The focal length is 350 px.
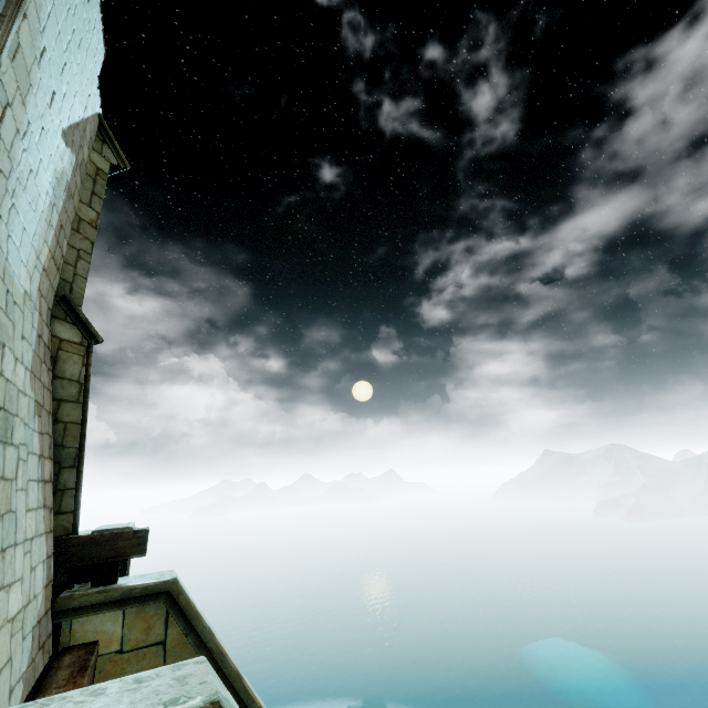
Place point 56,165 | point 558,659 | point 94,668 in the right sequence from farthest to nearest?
point 558,659 > point 56,165 > point 94,668

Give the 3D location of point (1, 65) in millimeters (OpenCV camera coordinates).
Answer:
(-3600, -2945, 3617)

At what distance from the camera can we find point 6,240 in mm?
4199

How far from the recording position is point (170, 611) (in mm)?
5910

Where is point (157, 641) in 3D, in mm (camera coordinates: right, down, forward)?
(-3183, 4653, 5738)

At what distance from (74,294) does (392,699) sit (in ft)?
355

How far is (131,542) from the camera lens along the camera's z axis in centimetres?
606

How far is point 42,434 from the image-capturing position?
208 inches

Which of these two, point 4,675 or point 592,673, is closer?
point 4,675

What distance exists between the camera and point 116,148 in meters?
7.96

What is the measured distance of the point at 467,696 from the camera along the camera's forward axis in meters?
74.8

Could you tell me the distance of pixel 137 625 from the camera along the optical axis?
5.68 metres

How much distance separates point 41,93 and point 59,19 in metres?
1.26

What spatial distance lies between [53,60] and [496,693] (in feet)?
363

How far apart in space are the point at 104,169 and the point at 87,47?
2096 mm

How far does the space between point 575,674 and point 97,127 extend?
10266 centimetres

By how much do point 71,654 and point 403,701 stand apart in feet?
344

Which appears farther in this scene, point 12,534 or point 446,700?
point 446,700

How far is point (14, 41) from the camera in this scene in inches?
152

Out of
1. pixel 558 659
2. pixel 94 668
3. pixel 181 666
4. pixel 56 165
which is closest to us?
pixel 181 666

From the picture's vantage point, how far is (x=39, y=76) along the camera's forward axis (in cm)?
456

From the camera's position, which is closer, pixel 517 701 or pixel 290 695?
pixel 517 701

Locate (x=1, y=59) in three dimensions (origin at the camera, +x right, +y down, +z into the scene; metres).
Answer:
(-3.58, -3.00, 3.60)
